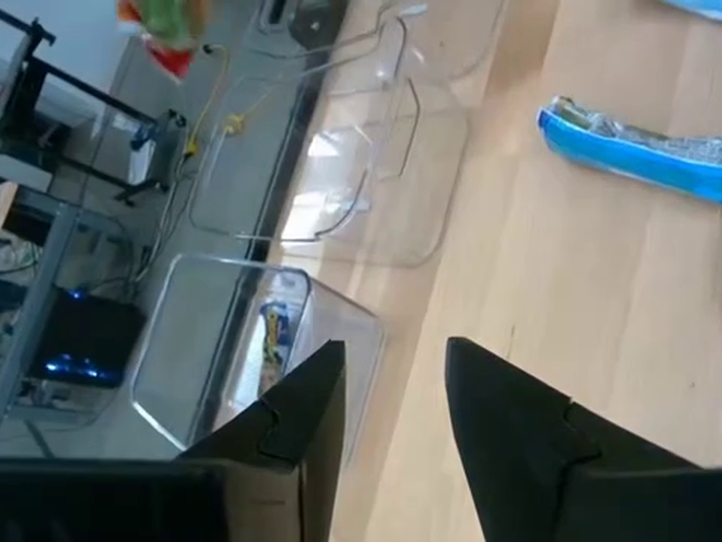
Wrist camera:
Q1. What's the z-distance of the blue bar at [653, 157] from the camera? Reply in plain English.
A1. Approximately 11.0 inches.

Q2. Tell me the distance from the viewpoint to point [9, 432]. Reply in plain English.
A2. Maybe 111.5 inches.

Q3. Along the viewing direction, how far away is point [465, 125]? Reply in plain English.
A3. 16.4 inches, roughly.

Q4. Check which of point [301, 115] and point [506, 148] is farther from the camera. Reply in plain English.
A4. Point [301, 115] lies farther out.

